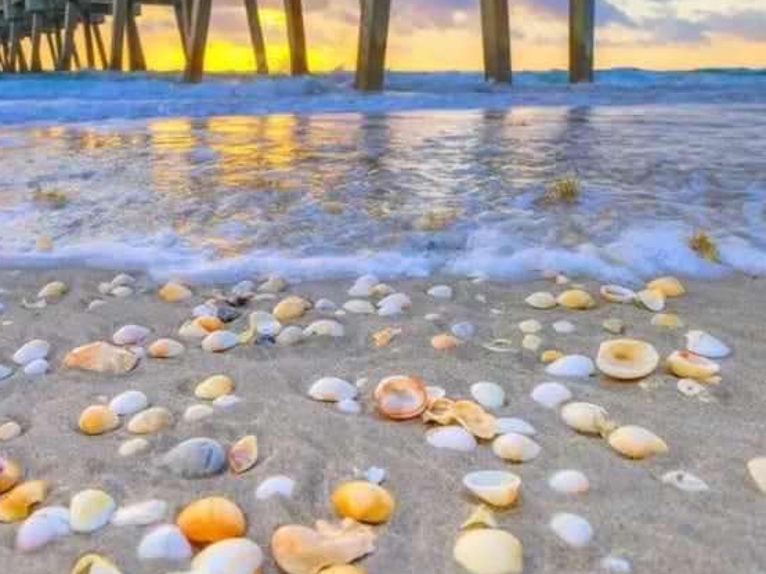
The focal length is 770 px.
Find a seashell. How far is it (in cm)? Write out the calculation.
Location: (320, 545)
Endpoints: (271, 552), (375, 538)
Apparent size = sqrt((375 - 271)**2 + (552 - 538)**2) = 105 px
Real size ~ 5.2 cm
Distance from the camera = focal length * real size / apparent size = 770 * 5.2 / 105 = 38.1 cm
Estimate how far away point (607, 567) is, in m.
0.363
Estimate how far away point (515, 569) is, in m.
0.364
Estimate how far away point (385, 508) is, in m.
0.407
